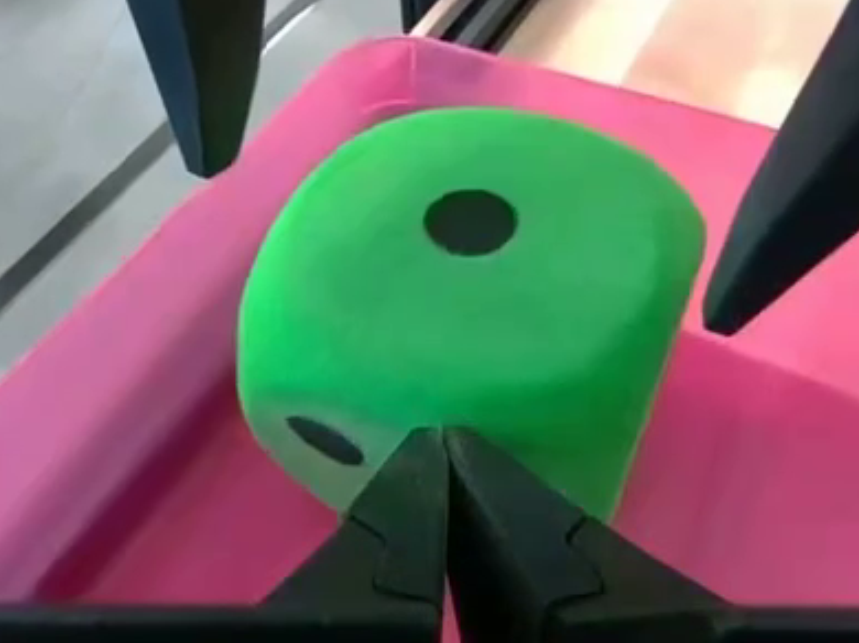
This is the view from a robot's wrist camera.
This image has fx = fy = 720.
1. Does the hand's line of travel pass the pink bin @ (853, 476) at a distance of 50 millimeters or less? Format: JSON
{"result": false}
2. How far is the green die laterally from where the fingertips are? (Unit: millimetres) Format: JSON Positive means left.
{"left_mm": -5}
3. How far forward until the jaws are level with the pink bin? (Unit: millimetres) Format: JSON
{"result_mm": 56}
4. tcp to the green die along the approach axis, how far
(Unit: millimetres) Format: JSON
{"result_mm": 22}
